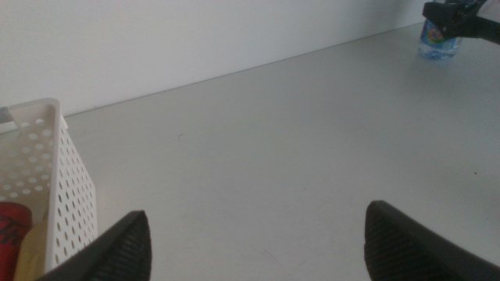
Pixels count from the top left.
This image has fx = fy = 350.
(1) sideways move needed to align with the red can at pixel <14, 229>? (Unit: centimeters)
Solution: 25.7cm to the left
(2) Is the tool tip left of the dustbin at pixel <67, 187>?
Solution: no
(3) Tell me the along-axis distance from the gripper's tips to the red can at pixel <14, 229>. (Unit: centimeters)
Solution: roughly 22.2cm
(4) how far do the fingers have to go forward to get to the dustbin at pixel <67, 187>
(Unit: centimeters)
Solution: roughly 21.7cm
